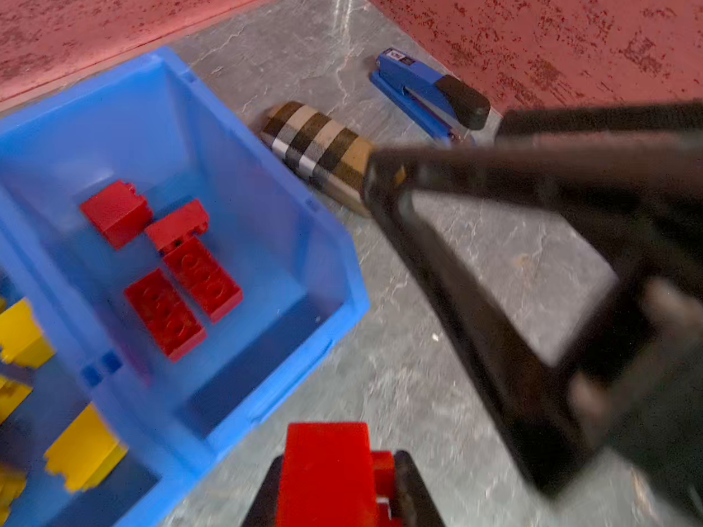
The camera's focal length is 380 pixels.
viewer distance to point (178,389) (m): 0.29
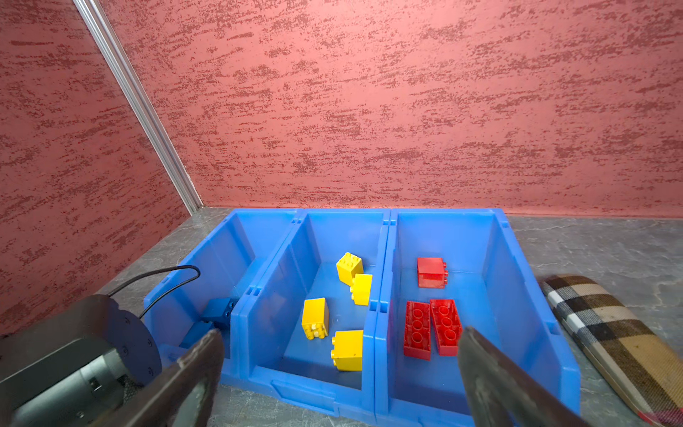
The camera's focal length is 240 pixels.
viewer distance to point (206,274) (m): 0.39
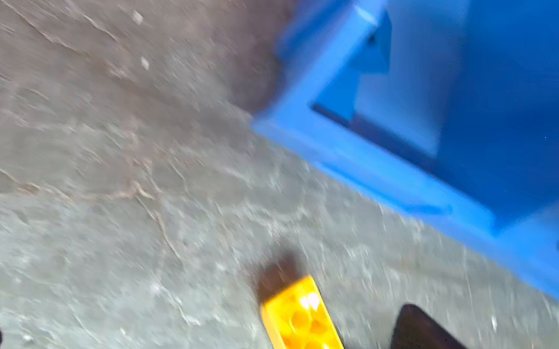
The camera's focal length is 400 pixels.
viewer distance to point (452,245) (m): 0.32
